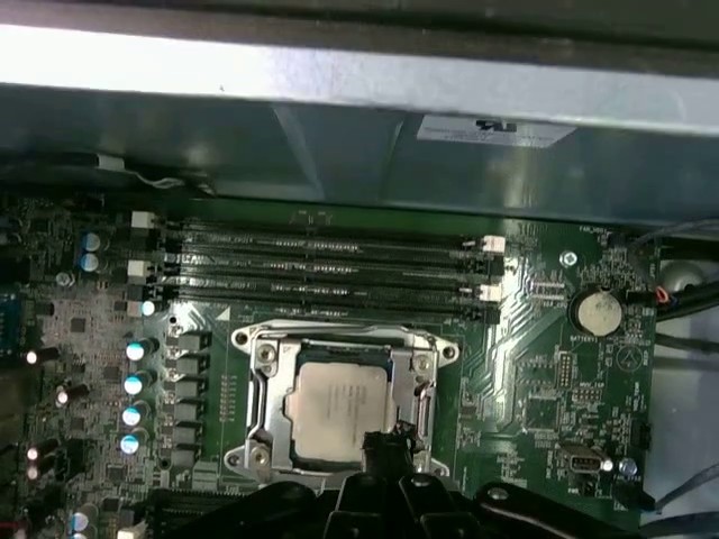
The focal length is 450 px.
The distance from the camera to point [561, 157] is 11 cm.
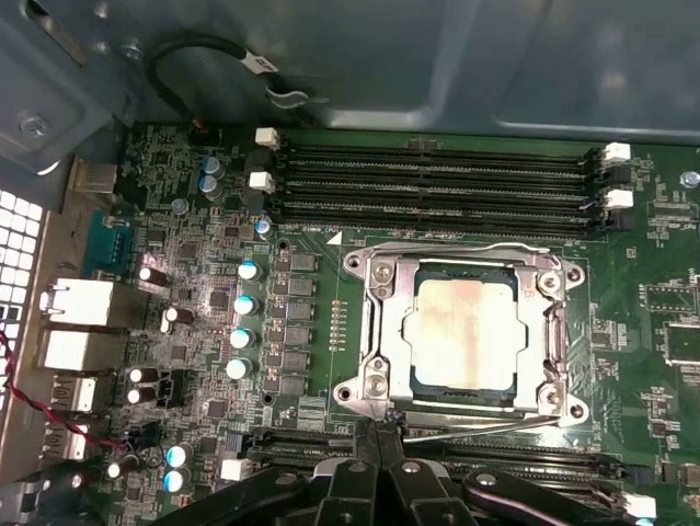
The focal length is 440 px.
The distance from the camera to point [494, 263] is 18 cm.
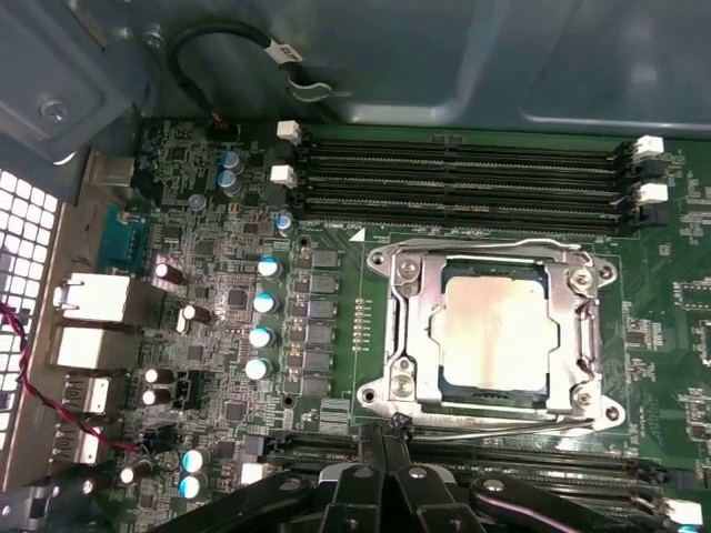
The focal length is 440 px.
The distance from the camera to point [374, 406] is 17 cm.
